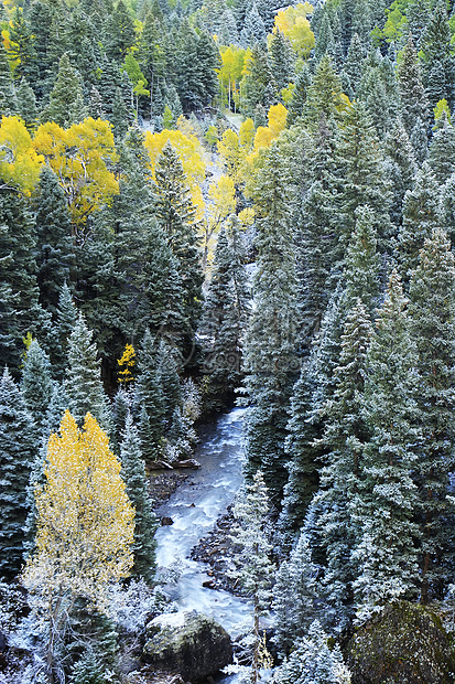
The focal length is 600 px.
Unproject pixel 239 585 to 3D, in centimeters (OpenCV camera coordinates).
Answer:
(58, 1164, 2875)

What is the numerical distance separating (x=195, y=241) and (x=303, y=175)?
11285 millimetres

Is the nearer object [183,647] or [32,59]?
[183,647]

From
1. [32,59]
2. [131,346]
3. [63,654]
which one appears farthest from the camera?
[32,59]

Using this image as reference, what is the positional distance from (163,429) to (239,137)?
42116 millimetres

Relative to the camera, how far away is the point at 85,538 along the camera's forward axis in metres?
19.8

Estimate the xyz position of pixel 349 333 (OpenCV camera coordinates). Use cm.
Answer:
(475, -32, 2331)

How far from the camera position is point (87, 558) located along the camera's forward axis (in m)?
20.1

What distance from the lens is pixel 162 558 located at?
102 ft

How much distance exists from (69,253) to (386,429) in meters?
29.4

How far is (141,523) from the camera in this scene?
84.6 ft

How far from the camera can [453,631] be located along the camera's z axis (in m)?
18.2

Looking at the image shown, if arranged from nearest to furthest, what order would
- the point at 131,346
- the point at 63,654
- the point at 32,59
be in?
the point at 63,654, the point at 131,346, the point at 32,59

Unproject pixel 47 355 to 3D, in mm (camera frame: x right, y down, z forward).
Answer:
(-10492, 805, 35062)

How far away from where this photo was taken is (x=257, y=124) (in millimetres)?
72938

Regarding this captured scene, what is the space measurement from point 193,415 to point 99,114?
36258mm

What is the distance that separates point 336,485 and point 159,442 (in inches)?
793

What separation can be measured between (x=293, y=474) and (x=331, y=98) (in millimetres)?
34796

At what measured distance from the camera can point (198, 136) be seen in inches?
3083

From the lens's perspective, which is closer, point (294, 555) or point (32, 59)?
point (294, 555)

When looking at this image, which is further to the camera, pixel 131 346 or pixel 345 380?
pixel 131 346

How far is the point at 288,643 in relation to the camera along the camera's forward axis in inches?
860

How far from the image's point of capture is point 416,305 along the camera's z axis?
21.9 meters
